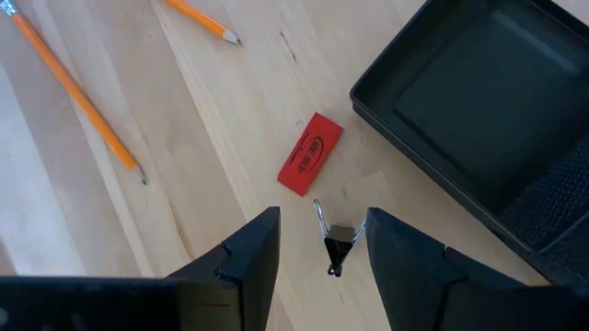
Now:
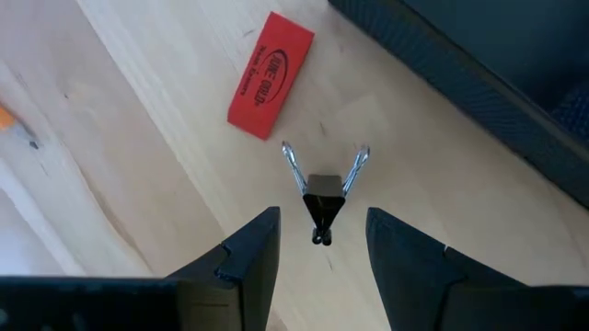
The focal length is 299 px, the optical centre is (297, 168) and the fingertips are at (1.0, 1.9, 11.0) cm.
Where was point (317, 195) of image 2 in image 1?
[335, 239]
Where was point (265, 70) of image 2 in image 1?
[308, 149]
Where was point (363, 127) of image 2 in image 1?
[373, 194]
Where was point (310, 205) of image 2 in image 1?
[329, 247]
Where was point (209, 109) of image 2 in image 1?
[265, 171]
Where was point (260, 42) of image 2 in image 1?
[306, 130]
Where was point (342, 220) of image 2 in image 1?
[354, 264]
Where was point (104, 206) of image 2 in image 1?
[180, 229]
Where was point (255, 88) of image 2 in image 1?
[299, 160]
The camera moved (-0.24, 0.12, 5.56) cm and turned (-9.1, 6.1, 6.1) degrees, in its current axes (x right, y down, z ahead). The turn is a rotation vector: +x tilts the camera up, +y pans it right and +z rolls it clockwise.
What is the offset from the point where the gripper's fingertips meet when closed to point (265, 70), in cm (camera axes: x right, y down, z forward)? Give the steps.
Match in image 1: (308, 149)
Lens distortion: small
With the camera's turn undone = (308, 149) rotated by (9.1, -6.1, -6.1) degrees = (271, 101)
Shift in y = 101 - 70 = 31 px
Pixels from centre = 101 - 168 = -67 px
Depth = (focal length * move down - pixels from centre * move ahead) / shift = (299 * 0.12 - (-67) * 5.56) / 31 = (35.88 - (-372.52)) / 31 = 408.4 / 31 = 13.2 cm
Right of the camera = (x - centre x) * depth / focal length = (265 - 297) * 13.2 / 299 = -1.4 cm
Down from the camera = (y - centre y) * depth / focal length = (70 - 168) * 13.2 / 299 = -4.3 cm
From the fingertips = (right, down, depth) - fingertips = (-1.4, -4.3, 13.2) - (1.0, 1.9, 11.0) = (-2.4, -6.2, 2.2) cm
Would the fingertips close on that exact spot? no
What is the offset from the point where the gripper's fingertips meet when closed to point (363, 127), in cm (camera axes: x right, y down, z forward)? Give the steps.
Match in image 1: (373, 194)
Lens distortion: small
With the camera's turn undone = (373, 194) rotated by (9.1, -6.1, -6.1) degrees = (340, 140)
Shift in x = 340 - 363 = -23 px
Pixels from centre = 340 - 297 = 43 px
Depth = (focal length * move right - pixels from centre * move ahead) / shift = (299 * (-0.24) - 43 * 5.56) / (-23) = (-71.76 - 239.08) / (-23) = -310.84 / (-23) = 13.5 cm
Right of the camera = (x - centre x) * depth / focal length = (363 - 297) * 13.5 / 299 = 3.0 cm
Down from the camera = (y - centre y) * depth / focal length = (127 - 168) * 13.5 / 299 = -1.9 cm
From the fingertips = (right, down, depth) - fingertips = (3.0, -1.9, 13.5) - (1.0, 1.9, 11.0) = (2.0, -3.8, 2.5) cm
Would the fingertips close on that exact spot? no
